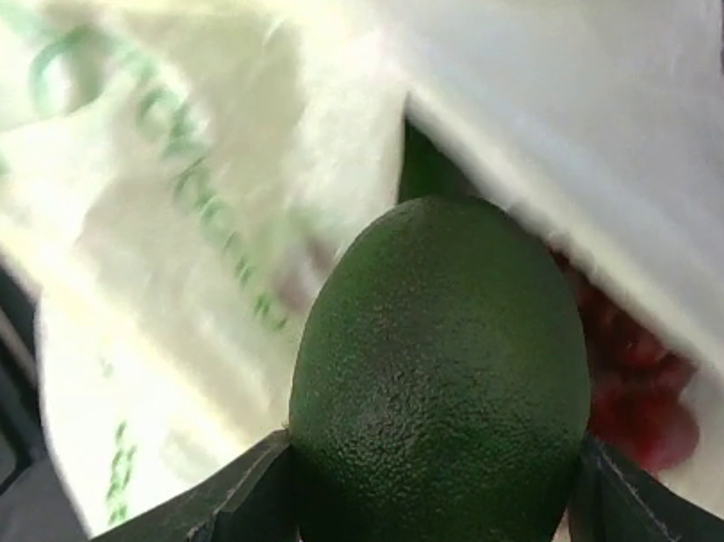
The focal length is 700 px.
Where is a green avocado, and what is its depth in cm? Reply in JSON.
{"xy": [436, 432], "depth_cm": 11.3}
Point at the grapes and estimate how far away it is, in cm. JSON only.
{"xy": [635, 398], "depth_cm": 16.9}
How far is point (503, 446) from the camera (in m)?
0.116
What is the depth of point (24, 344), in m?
0.358
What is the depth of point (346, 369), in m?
0.119
